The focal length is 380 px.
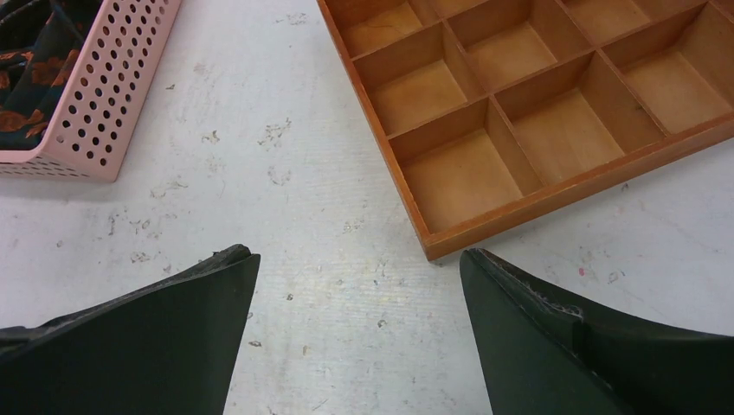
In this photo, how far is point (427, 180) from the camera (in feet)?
1.018

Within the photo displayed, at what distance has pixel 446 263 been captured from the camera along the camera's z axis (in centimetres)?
28.7

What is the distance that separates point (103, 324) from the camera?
2.71 inches

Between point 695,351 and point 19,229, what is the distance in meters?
0.535

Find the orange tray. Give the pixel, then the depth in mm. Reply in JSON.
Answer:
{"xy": [563, 195], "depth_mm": 251}

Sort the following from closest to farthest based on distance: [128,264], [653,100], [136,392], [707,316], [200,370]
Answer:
[136,392]
[200,370]
[707,316]
[653,100]
[128,264]

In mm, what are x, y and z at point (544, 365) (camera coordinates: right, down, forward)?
(40, 35, 82)

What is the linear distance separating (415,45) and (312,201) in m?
0.162

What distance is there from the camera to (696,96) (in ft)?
0.939

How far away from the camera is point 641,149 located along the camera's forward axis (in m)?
0.237

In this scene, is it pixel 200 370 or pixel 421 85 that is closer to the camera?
pixel 200 370

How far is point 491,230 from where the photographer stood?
26.9 cm

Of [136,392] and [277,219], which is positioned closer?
[136,392]

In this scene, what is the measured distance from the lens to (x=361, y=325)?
285 mm

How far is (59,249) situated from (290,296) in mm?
258

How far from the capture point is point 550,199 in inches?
9.81

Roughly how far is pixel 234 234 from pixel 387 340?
16.3 cm

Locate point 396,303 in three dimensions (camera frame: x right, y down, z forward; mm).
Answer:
(25, 73, 285)
